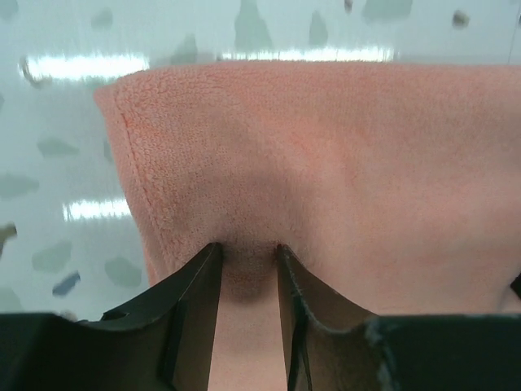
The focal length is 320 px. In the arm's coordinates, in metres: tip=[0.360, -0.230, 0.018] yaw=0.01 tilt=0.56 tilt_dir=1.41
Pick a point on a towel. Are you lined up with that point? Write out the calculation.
Towel: at (380, 169)
Going straight down, the gripper lands at: (248, 250)
Gap right in the picture ≈ 0.060 m
Gap up in the picture ≈ 0.037 m
Picture right, in the arm's axes = (cos(yaw), sin(yaw)) = (cos(0.01), sin(0.01)) = (1.000, 0.010)
Picture up, in the arm's axes = (-sin(yaw), cos(yaw)) = (-0.010, 1.000)
Move = gap right × picture right + gap up × picture up = 0.060 × (1.000, 0.010) + 0.037 × (-0.010, 1.000) = (0.060, 0.038) m
Goal = tip + move = (0.360, -0.230) + (0.060, 0.038) = (0.420, -0.192) m
Distance to move = √(0.060² + 0.038²) = 0.071 m
Lined up (within 0.02 m)? 0.071 ≥ 0.02, so no
